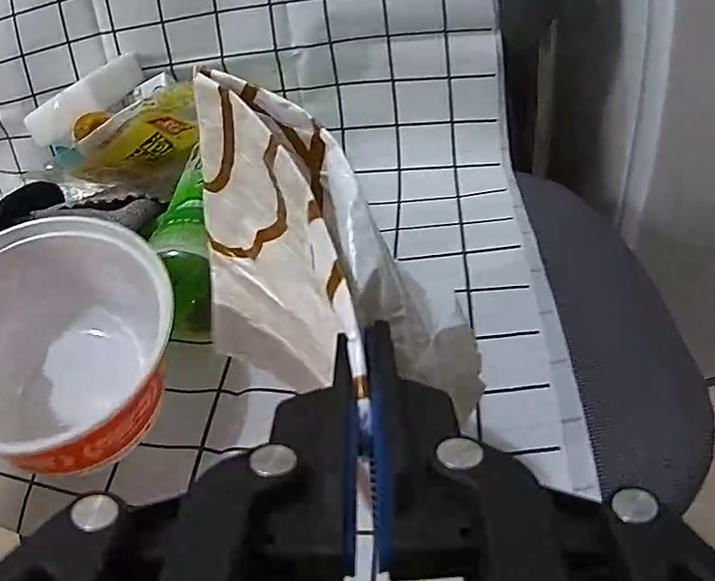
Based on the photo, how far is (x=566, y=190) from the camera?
41.6 cm

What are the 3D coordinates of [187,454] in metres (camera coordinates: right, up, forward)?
(-0.087, -0.087, 0.275)

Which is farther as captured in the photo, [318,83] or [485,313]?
[318,83]

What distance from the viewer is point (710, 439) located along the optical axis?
24.8 centimetres

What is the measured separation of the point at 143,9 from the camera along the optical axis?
1.324ft

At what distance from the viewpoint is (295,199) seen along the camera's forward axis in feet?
0.464

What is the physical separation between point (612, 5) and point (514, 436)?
1.540ft

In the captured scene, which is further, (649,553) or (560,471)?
(560,471)

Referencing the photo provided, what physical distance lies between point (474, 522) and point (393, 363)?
40mm

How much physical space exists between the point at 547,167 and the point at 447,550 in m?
0.657

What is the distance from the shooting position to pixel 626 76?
0.499 m

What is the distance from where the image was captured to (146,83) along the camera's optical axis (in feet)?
1.327

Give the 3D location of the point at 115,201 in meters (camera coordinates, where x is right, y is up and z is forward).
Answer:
(-0.186, 0.064, 0.399)

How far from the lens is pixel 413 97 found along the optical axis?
1.466 ft

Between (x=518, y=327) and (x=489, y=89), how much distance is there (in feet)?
0.725

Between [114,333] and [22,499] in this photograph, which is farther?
[114,333]

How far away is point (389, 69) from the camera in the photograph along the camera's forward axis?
0.435 meters
